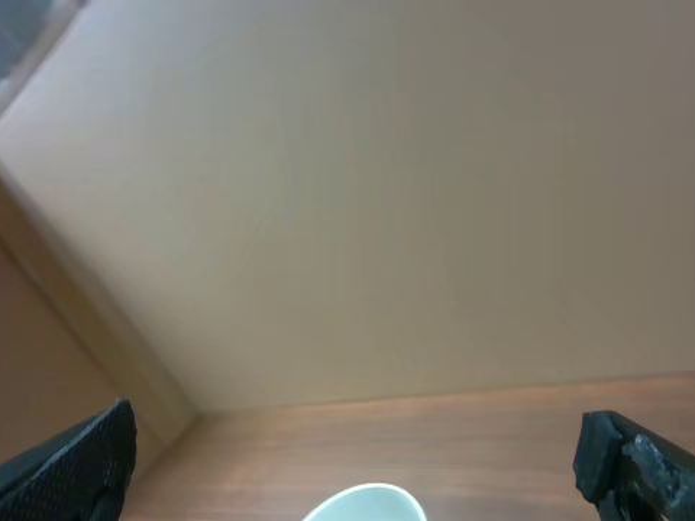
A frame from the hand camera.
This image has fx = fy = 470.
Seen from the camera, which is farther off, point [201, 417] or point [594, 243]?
Point [201, 417], by depth.

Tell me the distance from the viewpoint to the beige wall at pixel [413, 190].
The depth is 57.4 cm.

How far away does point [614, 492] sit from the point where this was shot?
8.3 cm from the camera.

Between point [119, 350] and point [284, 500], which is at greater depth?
Point [119, 350] sits farther back.

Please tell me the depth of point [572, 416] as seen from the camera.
Roughly 55.7 cm from the viewpoint.

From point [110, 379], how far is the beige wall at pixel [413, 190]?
approx 84.0 cm

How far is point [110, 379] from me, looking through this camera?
104.6 cm.

